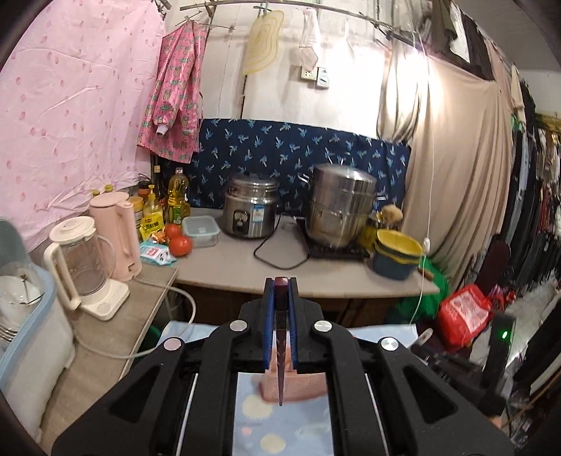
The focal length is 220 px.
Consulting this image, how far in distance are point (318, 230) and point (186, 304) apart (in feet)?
2.121

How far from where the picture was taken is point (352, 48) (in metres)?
0.908

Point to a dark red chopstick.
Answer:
[281, 365]

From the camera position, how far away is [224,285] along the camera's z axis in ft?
2.117

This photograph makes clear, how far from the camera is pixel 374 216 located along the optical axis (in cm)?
101.7

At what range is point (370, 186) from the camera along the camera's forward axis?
0.779 metres

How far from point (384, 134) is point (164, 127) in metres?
1.179

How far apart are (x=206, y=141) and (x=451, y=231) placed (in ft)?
5.047

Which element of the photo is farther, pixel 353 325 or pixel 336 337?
pixel 353 325

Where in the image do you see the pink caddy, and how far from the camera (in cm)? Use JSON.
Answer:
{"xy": [294, 384], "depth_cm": 31.3}

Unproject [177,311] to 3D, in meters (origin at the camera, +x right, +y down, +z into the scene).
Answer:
(-0.451, 0.366, 0.817)

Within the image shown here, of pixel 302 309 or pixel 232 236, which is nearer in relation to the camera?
pixel 302 309

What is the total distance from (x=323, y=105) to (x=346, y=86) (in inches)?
7.68

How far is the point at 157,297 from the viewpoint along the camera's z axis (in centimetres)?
49.9

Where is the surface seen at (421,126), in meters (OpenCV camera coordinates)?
(0.735, -0.527, 0.856)

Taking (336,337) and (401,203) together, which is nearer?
(336,337)

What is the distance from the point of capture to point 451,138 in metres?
0.828

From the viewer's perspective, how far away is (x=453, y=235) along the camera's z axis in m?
1.039

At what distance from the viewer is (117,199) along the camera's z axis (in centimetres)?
46.2
